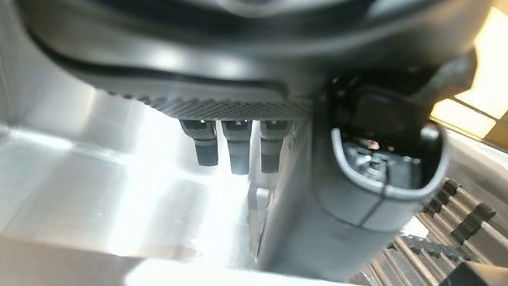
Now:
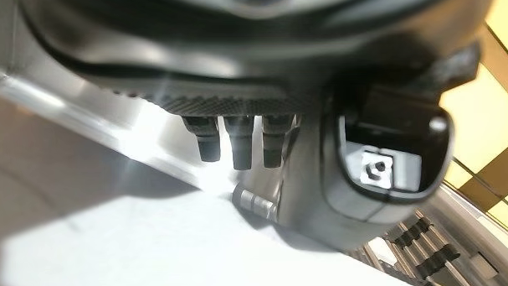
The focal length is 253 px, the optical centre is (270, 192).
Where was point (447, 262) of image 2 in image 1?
[483, 222]
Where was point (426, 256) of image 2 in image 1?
[459, 220]
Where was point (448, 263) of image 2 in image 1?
[485, 223]
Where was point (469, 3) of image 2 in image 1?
on the gripper
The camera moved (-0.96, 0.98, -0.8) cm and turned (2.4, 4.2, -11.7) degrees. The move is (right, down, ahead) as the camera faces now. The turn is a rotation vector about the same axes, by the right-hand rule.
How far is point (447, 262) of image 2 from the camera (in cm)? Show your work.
In image 1: (483, 222)
Lens distortion: small
Corrected for the turn = (483, 222) rotated by (-2.4, -4.2, 11.7) degrees = (444, 270)
Shift in y = 270 - 262 = 8 px, too small to triangulate
Depth ≈ 33.9 cm
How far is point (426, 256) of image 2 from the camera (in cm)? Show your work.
In image 1: (459, 220)
Lens distortion: small
Corrected for the turn = (459, 220) rotated by (-2.4, -4.2, 11.7) degrees = (423, 264)
Shift in y = 264 - 256 = 8 px, too small to triangulate
Depth ≈ 36.5 cm
